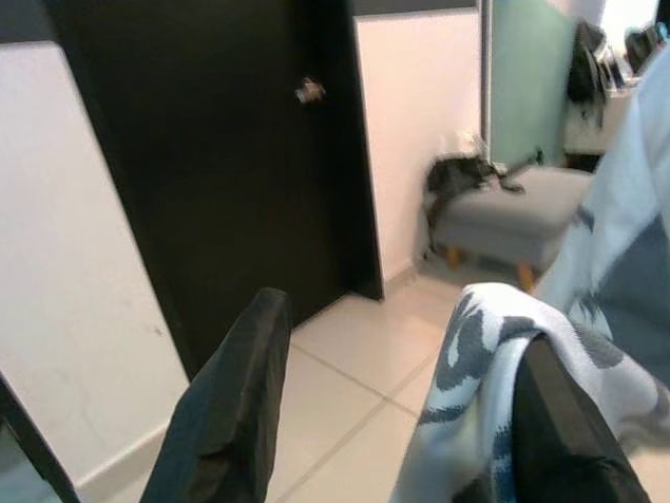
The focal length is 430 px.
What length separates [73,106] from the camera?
0.83 m

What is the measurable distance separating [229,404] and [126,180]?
0.99 meters

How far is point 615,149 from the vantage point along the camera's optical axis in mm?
221

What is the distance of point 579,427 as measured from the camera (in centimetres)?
6.6

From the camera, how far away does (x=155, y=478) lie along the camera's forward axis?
0.216ft

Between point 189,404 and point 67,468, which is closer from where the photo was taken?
point 189,404

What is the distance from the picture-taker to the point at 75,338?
0.92 metres

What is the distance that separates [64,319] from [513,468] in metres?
1.02

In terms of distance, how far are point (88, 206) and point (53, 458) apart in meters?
0.55

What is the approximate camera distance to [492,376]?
0.265 feet

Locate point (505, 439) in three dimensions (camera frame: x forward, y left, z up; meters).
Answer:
(0.076, -0.030, -0.033)

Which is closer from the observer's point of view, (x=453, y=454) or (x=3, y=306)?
(x=453, y=454)

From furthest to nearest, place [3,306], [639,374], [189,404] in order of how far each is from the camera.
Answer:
1. [3,306]
2. [639,374]
3. [189,404]

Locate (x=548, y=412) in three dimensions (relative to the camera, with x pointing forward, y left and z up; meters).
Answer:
(0.069, -0.034, -0.026)

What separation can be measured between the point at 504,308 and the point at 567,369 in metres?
0.02

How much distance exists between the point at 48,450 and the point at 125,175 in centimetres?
61.2

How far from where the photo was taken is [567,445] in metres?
0.06

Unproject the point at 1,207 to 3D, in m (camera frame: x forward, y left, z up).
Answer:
(0.792, 0.603, 0.079)

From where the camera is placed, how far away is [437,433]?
9.1cm

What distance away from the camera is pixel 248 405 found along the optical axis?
67 millimetres

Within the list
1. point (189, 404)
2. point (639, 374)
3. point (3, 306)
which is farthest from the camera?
point (3, 306)

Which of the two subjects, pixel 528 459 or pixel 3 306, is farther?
pixel 3 306

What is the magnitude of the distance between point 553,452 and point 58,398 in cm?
109.7
